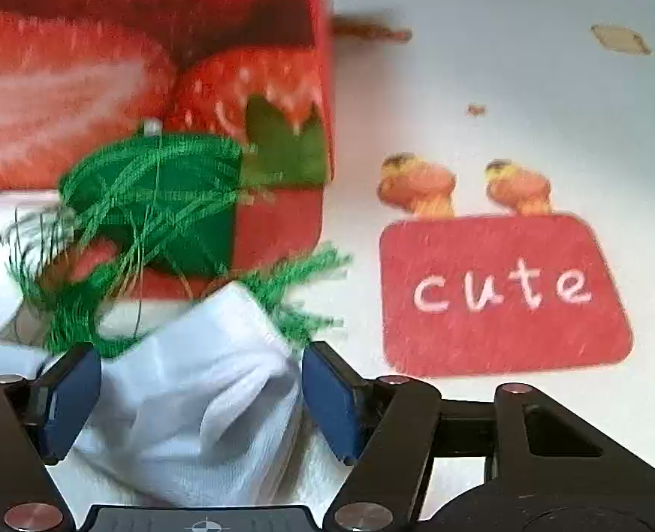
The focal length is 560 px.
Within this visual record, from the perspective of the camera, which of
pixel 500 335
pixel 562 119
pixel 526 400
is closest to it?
pixel 526 400

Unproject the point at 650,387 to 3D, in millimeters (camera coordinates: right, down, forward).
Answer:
(117, 44, 175)

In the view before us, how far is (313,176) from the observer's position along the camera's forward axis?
25.6 centimetres

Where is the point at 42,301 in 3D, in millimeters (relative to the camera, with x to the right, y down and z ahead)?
(-111, 15, 202)

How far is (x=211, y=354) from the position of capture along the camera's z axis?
0.453ft

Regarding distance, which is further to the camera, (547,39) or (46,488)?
(547,39)

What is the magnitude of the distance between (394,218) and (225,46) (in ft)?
0.332

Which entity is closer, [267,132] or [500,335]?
[500,335]

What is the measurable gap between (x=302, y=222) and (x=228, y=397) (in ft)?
0.416

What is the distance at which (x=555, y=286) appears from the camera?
211 mm

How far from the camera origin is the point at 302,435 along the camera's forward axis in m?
0.158

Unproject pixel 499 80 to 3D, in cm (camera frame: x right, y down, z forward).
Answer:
(11.1, -11.0, 32.6)

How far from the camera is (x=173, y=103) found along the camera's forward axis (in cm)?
22.9

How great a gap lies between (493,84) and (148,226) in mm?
230

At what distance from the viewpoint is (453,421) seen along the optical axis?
0.093 m

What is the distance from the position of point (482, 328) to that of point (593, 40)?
28.4cm

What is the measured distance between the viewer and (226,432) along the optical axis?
0.133 m

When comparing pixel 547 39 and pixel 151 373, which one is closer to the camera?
pixel 151 373

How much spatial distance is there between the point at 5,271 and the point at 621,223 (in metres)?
0.272

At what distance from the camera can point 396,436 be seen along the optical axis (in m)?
0.083

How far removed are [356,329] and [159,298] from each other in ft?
0.256

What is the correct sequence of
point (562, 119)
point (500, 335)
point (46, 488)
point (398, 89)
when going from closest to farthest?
point (46, 488) < point (500, 335) < point (562, 119) < point (398, 89)

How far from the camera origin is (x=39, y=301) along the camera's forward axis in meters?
0.201
